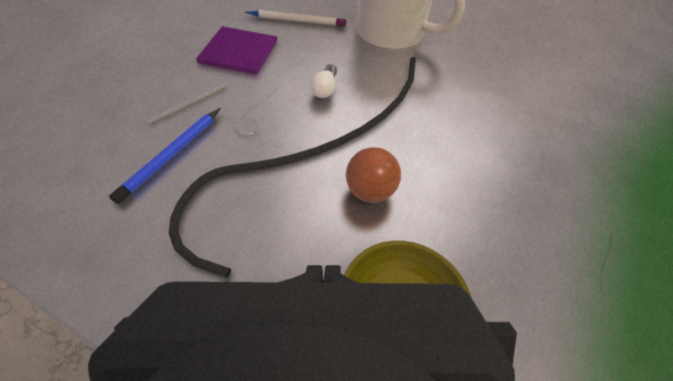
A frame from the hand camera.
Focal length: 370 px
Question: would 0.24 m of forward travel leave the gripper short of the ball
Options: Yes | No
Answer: No

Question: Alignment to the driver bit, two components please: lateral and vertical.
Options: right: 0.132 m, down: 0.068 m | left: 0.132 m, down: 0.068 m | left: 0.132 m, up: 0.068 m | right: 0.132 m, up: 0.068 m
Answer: left: 0.132 m, up: 0.068 m

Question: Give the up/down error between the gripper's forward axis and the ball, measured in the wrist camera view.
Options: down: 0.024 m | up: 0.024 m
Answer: up: 0.024 m

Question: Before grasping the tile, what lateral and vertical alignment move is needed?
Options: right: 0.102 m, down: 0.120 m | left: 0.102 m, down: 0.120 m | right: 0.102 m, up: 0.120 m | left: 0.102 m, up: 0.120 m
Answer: left: 0.102 m, up: 0.120 m

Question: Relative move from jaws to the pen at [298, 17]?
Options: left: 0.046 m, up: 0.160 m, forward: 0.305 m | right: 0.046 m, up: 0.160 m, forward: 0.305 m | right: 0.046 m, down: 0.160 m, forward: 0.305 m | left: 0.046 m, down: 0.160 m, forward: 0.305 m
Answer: left: 0.046 m, up: 0.160 m, forward: 0.305 m

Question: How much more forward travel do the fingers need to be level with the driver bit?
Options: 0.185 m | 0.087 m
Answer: 0.185 m

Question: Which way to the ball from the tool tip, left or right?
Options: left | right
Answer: right

